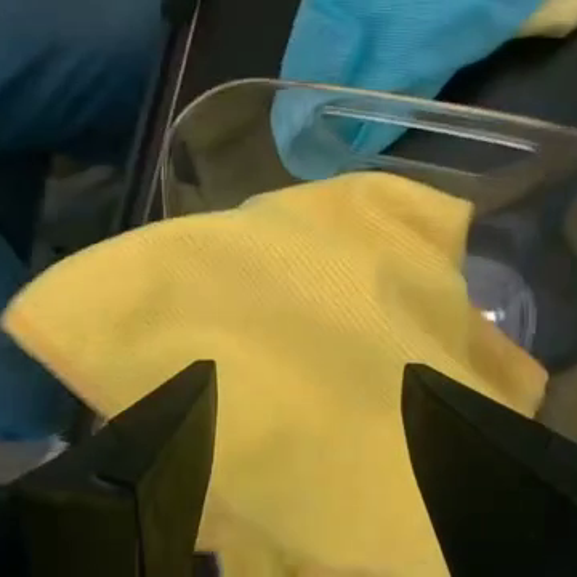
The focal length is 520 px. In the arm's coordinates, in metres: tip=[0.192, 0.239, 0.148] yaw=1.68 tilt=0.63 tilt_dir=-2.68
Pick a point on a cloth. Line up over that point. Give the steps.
Cloth: at (347, 314)
Spot straight below the gripper: (345, 390)
Offset right in the picture ~ 0.003 m
Offset up in the picture ~ 0.023 m
Picture right, in the arm's axes = (cos(yaw), sin(yaw)) = (cos(1.68), sin(1.68)) = (-0.109, 0.994)
Picture up, in the arm's axes = (-sin(yaw), cos(yaw)) = (-0.994, -0.109)
Move = offset right * picture right + offset up * picture up = 0.003 * (-0.109, 0.994) + 0.023 * (-0.994, -0.109) = (-0.023, 0.000) m
Target = tip + move = (0.192, 0.239) + (-0.023, 0.000) = (0.169, 0.239) m
Distance to move = sqrt((-0.023)**2 + 0.000**2) = 0.023 m
Lined up already (within 0.02 m)? 0.023 >= 0.02, so no
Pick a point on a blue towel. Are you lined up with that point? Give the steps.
Blue towel: at (375, 45)
Spot straight below the gripper: (345, 390)
Offset right in the picture ~ 0.016 m
Offset up in the picture ~ 0.163 m
Picture right, in the arm's axes = (cos(yaw), sin(yaw)) = (cos(1.68), sin(1.68)) = (-0.109, 0.994)
Picture up, in the arm's axes = (-sin(yaw), cos(yaw)) = (-0.994, -0.109)
Move = offset right * picture right + offset up * picture up = 0.016 * (-0.109, 0.994) + 0.163 * (-0.994, -0.109) = (-0.164, -0.002) m
Target = tip + move = (0.192, 0.239) + (-0.164, -0.002) = (0.028, 0.237) m
Distance to move = sqrt((-0.164)**2 + (-0.002)**2) = 0.164 m
Lined up (within 0.02 m)? 0.164 >= 0.02, so no
